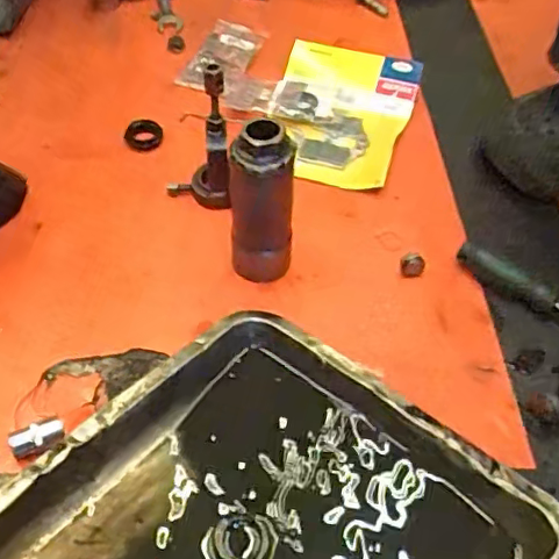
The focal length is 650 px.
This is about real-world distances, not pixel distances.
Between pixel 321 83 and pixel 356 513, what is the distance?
1.615ft

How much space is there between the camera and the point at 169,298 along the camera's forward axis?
0.565m

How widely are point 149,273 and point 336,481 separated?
0.822ft

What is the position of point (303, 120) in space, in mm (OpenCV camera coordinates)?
(27, -178, 730)

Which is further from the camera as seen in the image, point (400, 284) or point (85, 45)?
point (85, 45)

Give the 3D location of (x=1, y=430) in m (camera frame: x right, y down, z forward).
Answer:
(-0.216, 0.117, 0.487)

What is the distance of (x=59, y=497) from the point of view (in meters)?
0.425

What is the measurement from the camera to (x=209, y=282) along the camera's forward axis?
57.5 centimetres

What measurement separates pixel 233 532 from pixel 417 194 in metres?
0.387

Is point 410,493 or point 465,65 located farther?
point 465,65

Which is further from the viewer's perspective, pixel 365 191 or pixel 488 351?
pixel 365 191

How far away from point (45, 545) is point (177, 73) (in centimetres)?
59.9

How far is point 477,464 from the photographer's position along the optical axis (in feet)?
1.463

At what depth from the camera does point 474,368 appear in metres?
0.539

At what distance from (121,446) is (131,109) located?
45.7 cm

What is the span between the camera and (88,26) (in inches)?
34.36

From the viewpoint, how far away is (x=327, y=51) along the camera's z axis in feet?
2.607

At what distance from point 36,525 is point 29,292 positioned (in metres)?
0.235

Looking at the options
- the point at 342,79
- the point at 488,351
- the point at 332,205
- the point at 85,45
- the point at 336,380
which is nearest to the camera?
the point at 336,380

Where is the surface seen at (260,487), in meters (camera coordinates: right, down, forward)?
(-0.013, 0.148, 0.457)

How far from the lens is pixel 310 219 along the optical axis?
0.645 meters

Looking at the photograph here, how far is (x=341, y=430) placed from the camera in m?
0.483

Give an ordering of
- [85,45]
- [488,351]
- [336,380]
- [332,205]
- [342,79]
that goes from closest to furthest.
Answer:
1. [336,380]
2. [488,351]
3. [332,205]
4. [342,79]
5. [85,45]
